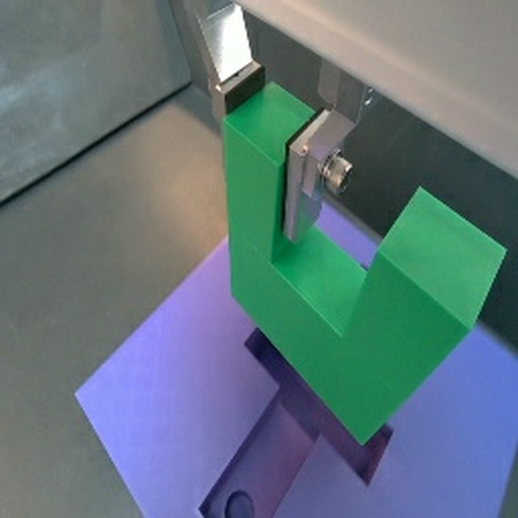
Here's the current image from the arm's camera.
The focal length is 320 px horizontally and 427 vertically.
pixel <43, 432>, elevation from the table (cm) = 0.0
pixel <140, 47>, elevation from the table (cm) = 4.5
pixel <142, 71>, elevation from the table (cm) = 3.0
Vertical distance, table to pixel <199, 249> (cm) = 0.0
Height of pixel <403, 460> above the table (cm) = 5.4
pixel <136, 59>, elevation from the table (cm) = 3.9
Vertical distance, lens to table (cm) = 26.6
